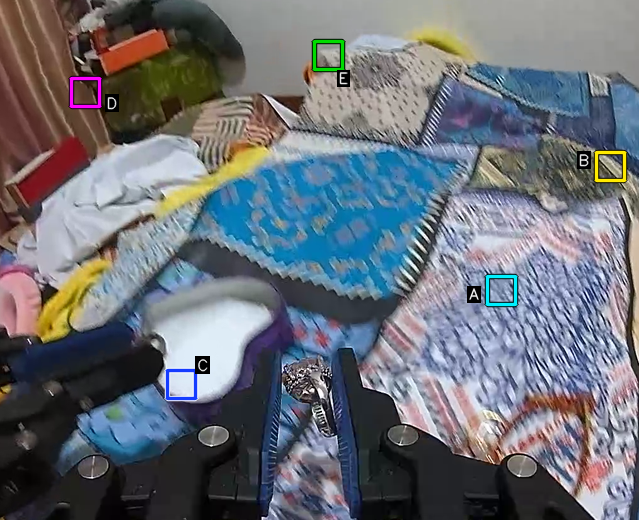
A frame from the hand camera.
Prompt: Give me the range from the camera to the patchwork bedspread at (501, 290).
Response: 21.6 centimeters

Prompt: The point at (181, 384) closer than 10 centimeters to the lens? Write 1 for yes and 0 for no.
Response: 0

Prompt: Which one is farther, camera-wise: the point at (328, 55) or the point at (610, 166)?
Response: the point at (328, 55)

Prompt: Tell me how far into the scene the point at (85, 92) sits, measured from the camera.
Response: 144.9 centimeters

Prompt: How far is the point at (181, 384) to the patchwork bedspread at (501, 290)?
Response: 19.7 centimeters

